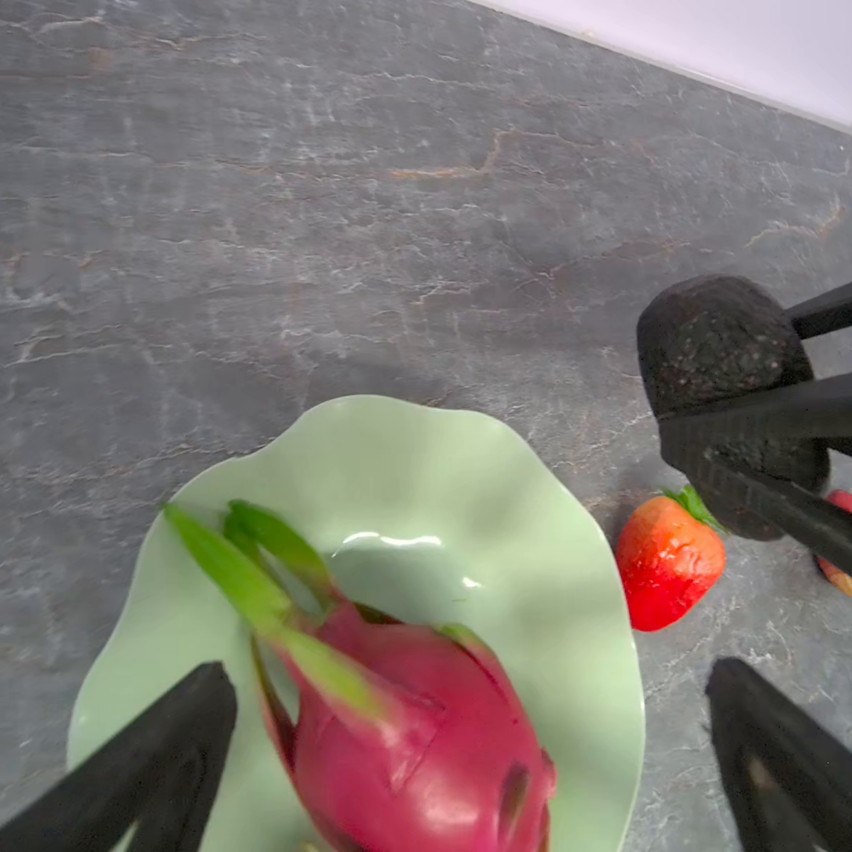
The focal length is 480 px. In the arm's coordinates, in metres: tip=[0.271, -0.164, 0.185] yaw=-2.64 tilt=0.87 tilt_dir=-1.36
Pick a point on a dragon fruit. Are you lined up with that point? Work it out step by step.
Dragon fruit: at (419, 767)
Going straight down, the gripper lands at: (371, 656)
Gap right in the image ≈ 0.015 m
Gap up in the image ≈ -0.031 m
Image right, in the arm's axes = (cos(yaw), sin(yaw)) = (cos(-2.64), sin(-2.64)) = (-0.877, -0.481)
Image up, in the arm's axes = (-sin(yaw), cos(yaw)) = (0.481, -0.877)
Move = gap right * image right + gap up * image up = 0.015 * (-0.877, -0.481) + (-0.031) * (0.481, -0.877) = (-0.028, 0.020) m
New position = tip + move = (0.271, -0.164) + (-0.028, 0.020) = (0.243, -0.144) m
Distance to move = sqrt((-0.028)^2 + 0.020^2) = 0.034 m
Lined up (within 0.02 m)? 0.034 >= 0.02, so no
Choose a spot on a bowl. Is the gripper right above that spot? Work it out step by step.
Bowl: at (453, 530)
Going straight down, the gripper lands at: (371, 656)
Gap right in the image ≈ 0.051 m
Gap up in the image ≈ 0.054 m
Image right, in the arm's axes = (cos(yaw), sin(yaw)) = (cos(-2.64), sin(-2.64)) = (-0.877, -0.481)
Image up, in the arm's axes = (-sin(yaw), cos(yaw)) = (0.481, -0.877)
Move = gap right * image right + gap up * image up = 0.051 * (-0.877, -0.481) + 0.054 * (0.481, -0.877) = (-0.019, -0.072) m
New position = tip + move = (0.271, -0.164) + (-0.019, -0.072) = (0.252, -0.236) m
Distance to move = sqrt((-0.019)^2 + (-0.072)^2) = 0.074 m
Lined up (within 0.02 m)? 0.074 >= 0.02, so no
